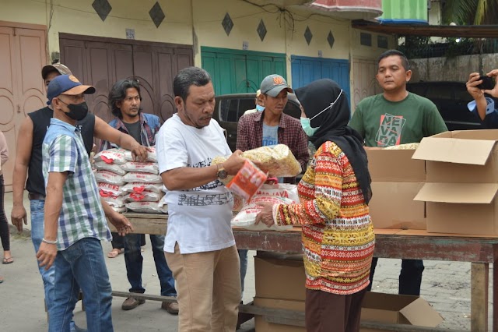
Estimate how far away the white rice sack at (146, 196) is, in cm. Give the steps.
Edges: (124, 196), (162, 196)
Real size: about 27.4 cm
Size in pixels = 162 - 124 = 38 px
Focal length: about 660 px
Distance = focal length * real size / size in pixels = 660 * 27.4 / 38 = 475.9 cm
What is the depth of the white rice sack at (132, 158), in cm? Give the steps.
Edges: (124, 157), (156, 154)
Real size: about 22.9 cm
Size in pixels = sqrt((156 - 124)^2 + (157 - 154)^2) = 32 px
Distance = focal length * real size / size in pixels = 660 * 22.9 / 32 = 472.3 cm
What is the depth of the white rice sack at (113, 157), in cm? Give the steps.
Edges: (94, 156), (133, 158)
Real size: about 28.6 cm
Size in pixels = sqrt((133 - 94)^2 + (158 - 156)^2) = 39 px
Distance = focal length * real size / size in pixels = 660 * 28.6 / 39 = 484.0 cm
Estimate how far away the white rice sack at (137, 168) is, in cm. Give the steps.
Edges: (120, 165), (158, 169)
Real size: about 27.2 cm
Size in pixels = sqrt((158 - 120)^2 + (169 - 165)^2) = 38 px
Distance = focal length * real size / size in pixels = 660 * 27.2 / 38 = 472.4 cm
